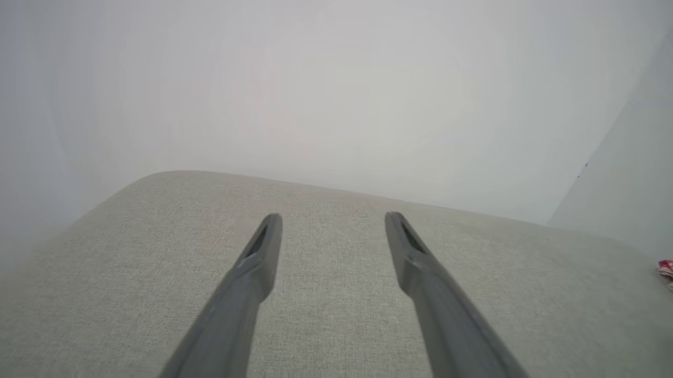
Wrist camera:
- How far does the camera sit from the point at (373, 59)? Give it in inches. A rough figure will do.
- Somewhere near 22 inches.
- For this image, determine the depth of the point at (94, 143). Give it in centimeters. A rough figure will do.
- 62 centimeters from the camera.
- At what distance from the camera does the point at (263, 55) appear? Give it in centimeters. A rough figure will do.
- I'd say 54 centimeters.
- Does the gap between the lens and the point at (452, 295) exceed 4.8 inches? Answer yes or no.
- No.
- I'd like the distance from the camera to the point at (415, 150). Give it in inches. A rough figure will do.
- About 26 inches.
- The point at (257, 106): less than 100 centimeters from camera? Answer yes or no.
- Yes.
